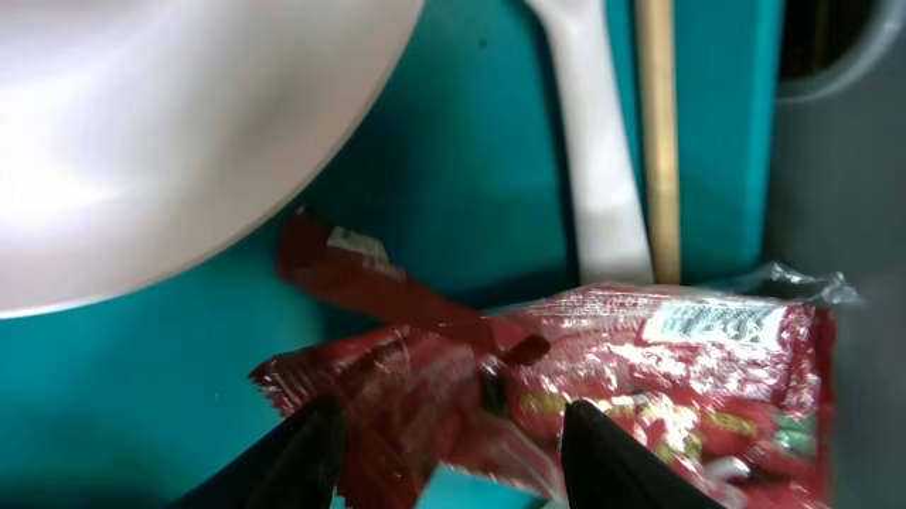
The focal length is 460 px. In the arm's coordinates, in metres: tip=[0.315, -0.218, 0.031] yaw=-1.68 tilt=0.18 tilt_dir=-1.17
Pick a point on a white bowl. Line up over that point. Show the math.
White bowl: pixel (184, 103)
Where the gripper would land: (447, 408)
Error right in the picture ≈ -0.049 m
Error up in the picture ≈ 0.061 m
Picture right, in the arm's axes = (cos(yaw), sin(yaw)) = (cos(-1.68), sin(-1.68)) = (-0.109, -0.994)
Picture up, in the arm's axes = (-sin(yaw), cos(yaw)) = (0.994, -0.109)
Move = error right × picture right + error up × picture up = -0.049 × (-0.109, -0.994) + 0.061 × (0.994, -0.109) = (0.066, 0.042) m
Goal = tip + move = (0.315, -0.218) + (0.066, 0.042) = (0.381, -0.176) m
Length of the move = √(0.066² + 0.042²) = 0.078 m
Lined up already (within 0.02 m)? 0.078 ≥ 0.02, so no
